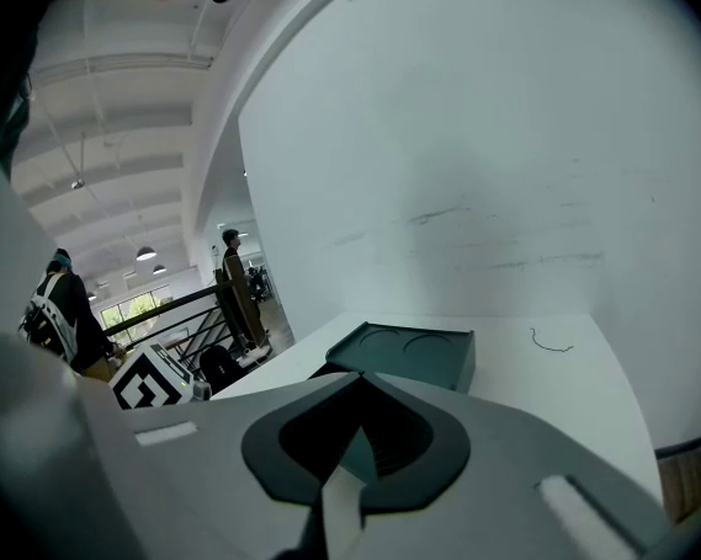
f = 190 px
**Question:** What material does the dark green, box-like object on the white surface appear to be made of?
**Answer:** It appears to be plastic.

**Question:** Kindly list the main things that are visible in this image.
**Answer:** Gripper, green box-like object, white surface, scuffed wall, thin dark strand, two people, backpack, railings, black-and-white marker, hanging lamps.

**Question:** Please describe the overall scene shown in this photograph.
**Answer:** The photograph shows a wide-angle view over a white surface beside a scuffed white wall, with a dark green, box-like object resting on the surface. Parts of a gripper fill the foreground. To the left, a large indoor space with a high white ceiling and railings contains two people.

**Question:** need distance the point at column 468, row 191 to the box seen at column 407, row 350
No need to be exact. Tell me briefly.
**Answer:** 37 centimetres

